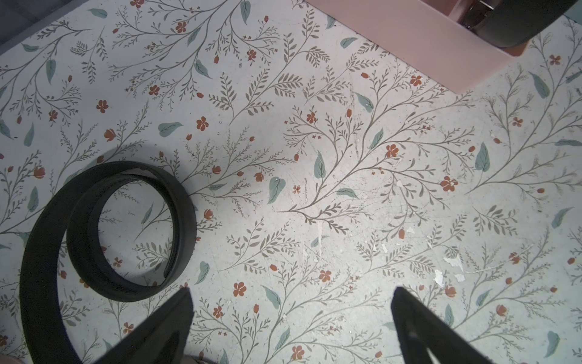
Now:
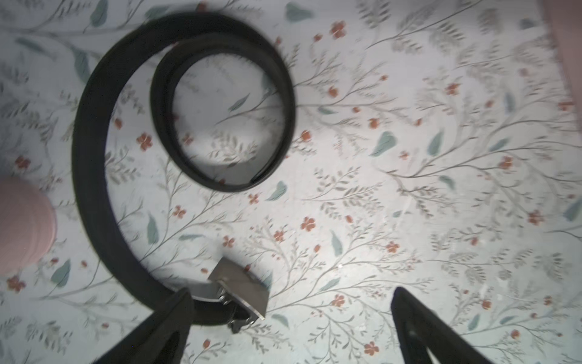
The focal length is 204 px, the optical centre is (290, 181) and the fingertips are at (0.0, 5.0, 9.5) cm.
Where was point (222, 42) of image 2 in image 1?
[114, 180]
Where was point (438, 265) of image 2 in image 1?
[379, 272]
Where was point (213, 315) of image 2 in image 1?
out of view
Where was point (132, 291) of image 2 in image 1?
out of view
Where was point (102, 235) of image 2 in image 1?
out of view
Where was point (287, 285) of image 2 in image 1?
[243, 357]
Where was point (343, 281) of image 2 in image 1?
[293, 330]
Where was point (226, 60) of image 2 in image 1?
[128, 187]
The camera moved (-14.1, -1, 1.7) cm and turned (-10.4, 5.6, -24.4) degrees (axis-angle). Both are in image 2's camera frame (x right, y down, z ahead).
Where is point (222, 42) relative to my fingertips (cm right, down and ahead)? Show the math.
In image 1: (114, 180)
Lens distortion: small
With the camera's turn undone = (114, 180) rotated by (10.4, -5.6, 24.4) degrees = (93, 52)
Shift in x = 93 - 222 = -129 px
Pixels from centre = 93 - 290 = -197 px
Depth = (focal length · move right - pixels from centre · move ahead) / shift = (204 · (-14.1) - (-197) · 1.7) / (-129) = (-2876.4 - (-334.9)) / (-129) = -2541.5 / (-129) = 19.7 cm
Right of the camera ≈ -6.6 cm
Down from the camera ≈ -12.6 cm
From the fingertips = (right, down, depth) - fingertips = (-6.6, -12.6, 19.7) - (0.0, 5.0, 9.5) = (-6.6, -17.6, 10.2) cm
Between the fingers? no
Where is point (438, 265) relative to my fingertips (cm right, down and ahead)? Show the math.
In image 1: (379, 272)
Lens distortion: small
With the camera's turn undone = (379, 272) rotated by (10.4, -5.6, 24.4) degrees = (318, 251)
Shift in x = 318 - 438 = -120 px
Pixels from centre = 318 - 290 = 28 px
Depth = (focal length · move right - pixels from centre · move ahead) / shift = (204 · (-14.1) - 28 · 1.7) / (-120) = (-2876.4 - 47.6) / (-120) = -2924 / (-120) = 24.4 cm
Right of the camera ≈ 17.7 cm
Down from the camera ≈ 9.4 cm
From the fingertips = (right, down, depth) - fingertips = (17.7, 9.4, 24.4) - (0.0, 5.0, 9.5) = (17.7, 4.4, 14.9) cm
Between the fingers? no
